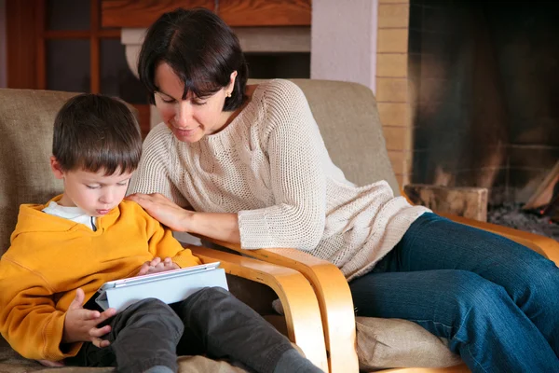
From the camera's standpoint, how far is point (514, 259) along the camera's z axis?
1.72 m

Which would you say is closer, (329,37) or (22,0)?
(329,37)

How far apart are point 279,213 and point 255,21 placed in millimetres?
1639

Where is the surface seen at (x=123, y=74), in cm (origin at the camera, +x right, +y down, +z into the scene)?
(-80, -58, 411)

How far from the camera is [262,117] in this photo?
70.5 inches

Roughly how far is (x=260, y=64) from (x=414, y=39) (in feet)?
2.80

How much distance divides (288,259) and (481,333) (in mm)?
405

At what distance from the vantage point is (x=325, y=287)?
1512 mm

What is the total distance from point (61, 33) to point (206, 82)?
2.81 meters

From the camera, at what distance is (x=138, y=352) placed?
121 centimetres

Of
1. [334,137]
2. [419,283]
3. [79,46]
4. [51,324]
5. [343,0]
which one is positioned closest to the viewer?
[51,324]

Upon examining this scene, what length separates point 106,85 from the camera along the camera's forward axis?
13.6 ft

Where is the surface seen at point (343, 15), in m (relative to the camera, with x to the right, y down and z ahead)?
(0.24, -0.65, 3.03)

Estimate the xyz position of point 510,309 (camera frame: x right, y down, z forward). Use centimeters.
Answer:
(46, 24, 159)

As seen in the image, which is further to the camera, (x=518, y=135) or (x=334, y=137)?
(x=518, y=135)

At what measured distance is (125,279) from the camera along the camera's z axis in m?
1.33

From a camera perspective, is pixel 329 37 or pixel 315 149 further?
pixel 329 37

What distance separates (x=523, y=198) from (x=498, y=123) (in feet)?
1.13

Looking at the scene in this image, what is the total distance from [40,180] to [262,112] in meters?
0.51

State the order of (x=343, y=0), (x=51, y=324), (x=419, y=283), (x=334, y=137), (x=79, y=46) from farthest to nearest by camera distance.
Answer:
(x=79, y=46) → (x=343, y=0) → (x=334, y=137) → (x=419, y=283) → (x=51, y=324)

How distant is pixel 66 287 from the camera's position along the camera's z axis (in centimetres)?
144

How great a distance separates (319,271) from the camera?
1.53 meters

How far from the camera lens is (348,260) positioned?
1845 millimetres
